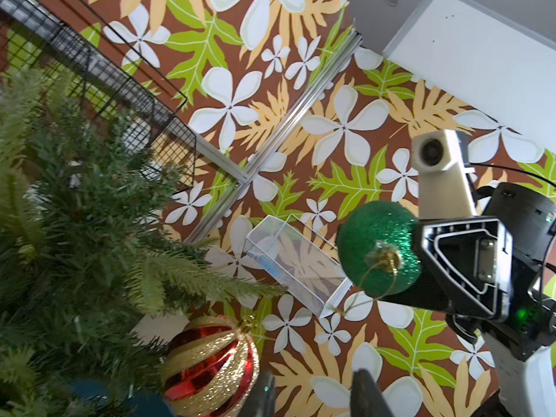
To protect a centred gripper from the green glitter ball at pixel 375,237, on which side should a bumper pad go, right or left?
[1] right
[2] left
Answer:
1
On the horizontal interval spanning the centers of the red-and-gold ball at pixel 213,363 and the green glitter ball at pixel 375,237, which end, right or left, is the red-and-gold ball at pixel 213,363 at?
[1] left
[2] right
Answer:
1
